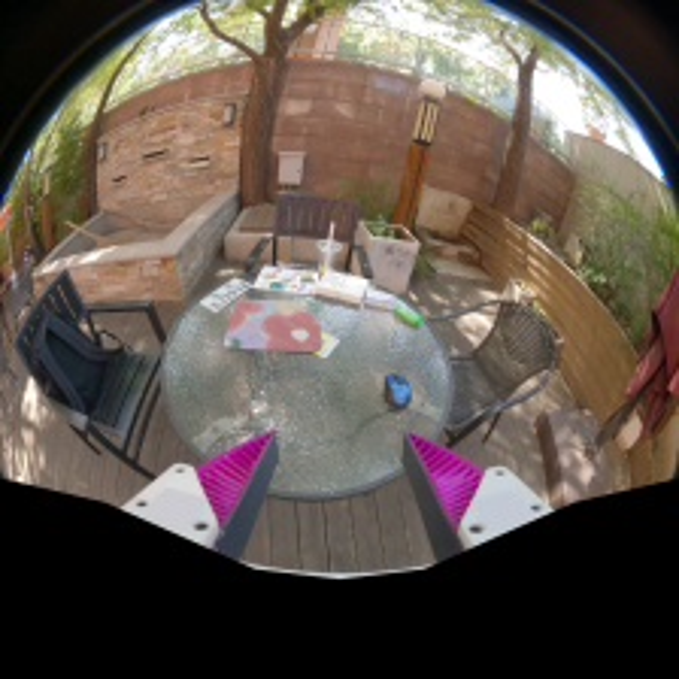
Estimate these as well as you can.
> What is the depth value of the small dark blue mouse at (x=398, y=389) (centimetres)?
Roughly 58.5 cm
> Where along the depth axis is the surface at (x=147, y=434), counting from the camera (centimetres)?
Roughly 108.4 cm
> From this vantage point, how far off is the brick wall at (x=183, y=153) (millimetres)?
Roughly 2273 mm
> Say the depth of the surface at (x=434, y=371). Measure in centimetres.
Roughly 69.1 cm
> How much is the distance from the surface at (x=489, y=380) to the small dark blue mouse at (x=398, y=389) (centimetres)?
Roughly 85.6 cm
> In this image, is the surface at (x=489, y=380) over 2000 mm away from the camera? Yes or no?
No
